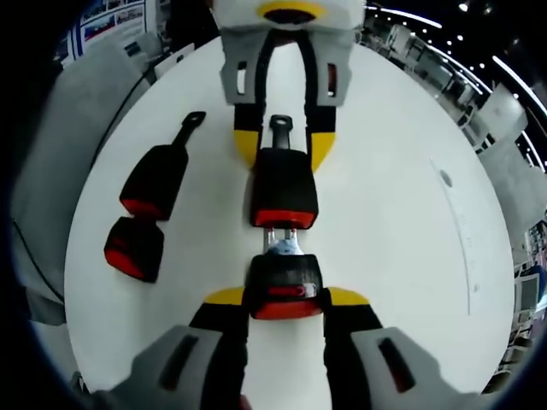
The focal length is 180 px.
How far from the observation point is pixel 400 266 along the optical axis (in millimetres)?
151

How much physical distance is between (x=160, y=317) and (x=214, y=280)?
0.203ft

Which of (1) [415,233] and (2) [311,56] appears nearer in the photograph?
(2) [311,56]

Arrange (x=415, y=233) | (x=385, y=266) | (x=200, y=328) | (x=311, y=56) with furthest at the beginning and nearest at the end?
(x=415, y=233) → (x=385, y=266) → (x=311, y=56) → (x=200, y=328)

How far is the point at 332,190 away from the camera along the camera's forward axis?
0.585 ft

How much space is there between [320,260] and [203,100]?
27.3 centimetres

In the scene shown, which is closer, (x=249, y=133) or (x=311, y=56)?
(x=311, y=56)

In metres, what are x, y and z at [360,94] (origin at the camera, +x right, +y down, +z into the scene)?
(0.175, -0.249, 0.307)

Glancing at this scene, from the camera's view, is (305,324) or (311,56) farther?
(305,324)

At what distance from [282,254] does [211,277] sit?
0.061 m

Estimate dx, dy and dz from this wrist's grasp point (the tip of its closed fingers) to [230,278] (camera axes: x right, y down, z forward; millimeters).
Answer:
(-42, -7, 5)

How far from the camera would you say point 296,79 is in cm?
29.1

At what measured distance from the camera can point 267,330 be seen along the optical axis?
0.116 m

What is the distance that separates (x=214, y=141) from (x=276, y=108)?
0.104m

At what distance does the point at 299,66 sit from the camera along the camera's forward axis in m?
0.334

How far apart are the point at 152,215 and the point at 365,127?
302mm

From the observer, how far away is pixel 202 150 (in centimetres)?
18.1

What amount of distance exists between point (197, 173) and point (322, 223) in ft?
0.433

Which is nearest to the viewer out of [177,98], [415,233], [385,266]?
[385,266]

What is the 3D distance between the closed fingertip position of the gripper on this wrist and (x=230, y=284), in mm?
42

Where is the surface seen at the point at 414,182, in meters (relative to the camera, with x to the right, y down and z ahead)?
(0.196, -0.039, 0.208)

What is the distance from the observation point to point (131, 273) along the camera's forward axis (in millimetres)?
99

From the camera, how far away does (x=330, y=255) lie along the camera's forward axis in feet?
0.489

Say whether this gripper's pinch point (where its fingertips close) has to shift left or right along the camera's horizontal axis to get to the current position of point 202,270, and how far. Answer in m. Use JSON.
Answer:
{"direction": "left", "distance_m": 0.065}

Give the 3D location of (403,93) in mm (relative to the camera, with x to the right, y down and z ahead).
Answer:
(429, -399, 416)

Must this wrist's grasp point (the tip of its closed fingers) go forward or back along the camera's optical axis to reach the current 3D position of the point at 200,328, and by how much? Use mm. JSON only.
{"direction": "back", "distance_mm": 66}

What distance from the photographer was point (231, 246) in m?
0.142
